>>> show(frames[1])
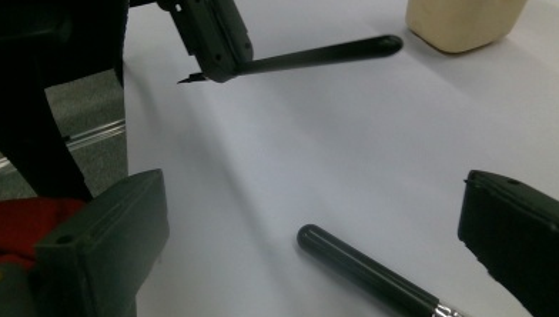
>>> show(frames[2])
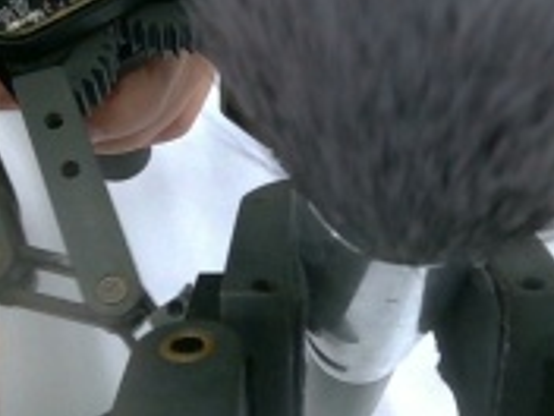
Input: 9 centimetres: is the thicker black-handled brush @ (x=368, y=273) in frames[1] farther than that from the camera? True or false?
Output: True
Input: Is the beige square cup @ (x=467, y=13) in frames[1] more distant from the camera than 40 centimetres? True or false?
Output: False
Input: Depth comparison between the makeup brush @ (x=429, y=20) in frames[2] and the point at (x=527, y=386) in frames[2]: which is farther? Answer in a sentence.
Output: I'd go with the point at (x=527, y=386) in frames[2].
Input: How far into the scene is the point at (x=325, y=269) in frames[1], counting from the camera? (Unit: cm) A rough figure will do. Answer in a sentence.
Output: It's roughly 18 centimetres from the lens.
